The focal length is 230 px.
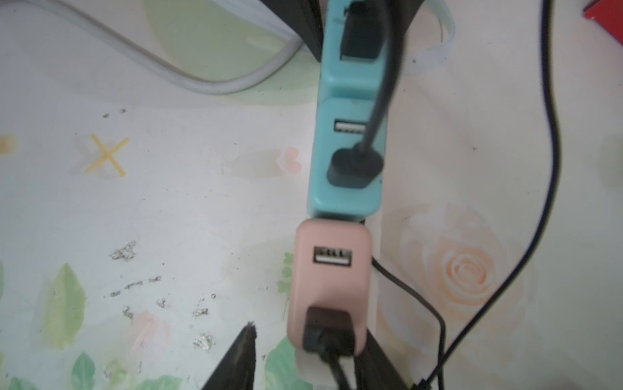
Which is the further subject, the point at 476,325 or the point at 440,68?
the point at 440,68

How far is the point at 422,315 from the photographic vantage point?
145 mm

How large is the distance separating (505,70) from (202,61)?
0.712 ft

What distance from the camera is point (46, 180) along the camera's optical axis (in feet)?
0.452

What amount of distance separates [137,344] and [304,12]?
19.4 cm

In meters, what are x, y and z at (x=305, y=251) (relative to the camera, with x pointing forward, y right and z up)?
(0.074, -0.002, -0.017)

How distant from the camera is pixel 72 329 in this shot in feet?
0.416

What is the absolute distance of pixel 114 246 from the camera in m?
0.136

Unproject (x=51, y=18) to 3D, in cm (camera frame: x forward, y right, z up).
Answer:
(15.4, -17.7, 11.2)

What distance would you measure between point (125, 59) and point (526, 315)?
0.309 m

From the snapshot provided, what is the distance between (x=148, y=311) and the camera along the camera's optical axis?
13.2 centimetres

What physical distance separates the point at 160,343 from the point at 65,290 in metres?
0.065

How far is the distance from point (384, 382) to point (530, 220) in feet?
0.539

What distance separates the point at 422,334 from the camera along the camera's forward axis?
0.471ft

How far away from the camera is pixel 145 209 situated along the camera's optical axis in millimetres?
140

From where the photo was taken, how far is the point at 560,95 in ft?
0.579

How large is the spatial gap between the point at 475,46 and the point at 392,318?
0.190 metres

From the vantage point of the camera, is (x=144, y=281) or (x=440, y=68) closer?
(x=144, y=281)

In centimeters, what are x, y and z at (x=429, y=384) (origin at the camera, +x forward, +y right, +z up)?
(13.9, 7.2, -10.8)

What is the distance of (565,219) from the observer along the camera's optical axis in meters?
0.163
